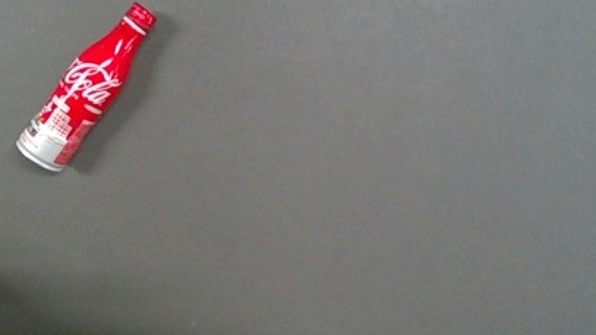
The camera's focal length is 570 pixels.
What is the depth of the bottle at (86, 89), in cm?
56.1
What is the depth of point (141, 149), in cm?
60.2
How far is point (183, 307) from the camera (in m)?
0.63
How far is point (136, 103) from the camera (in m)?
0.59
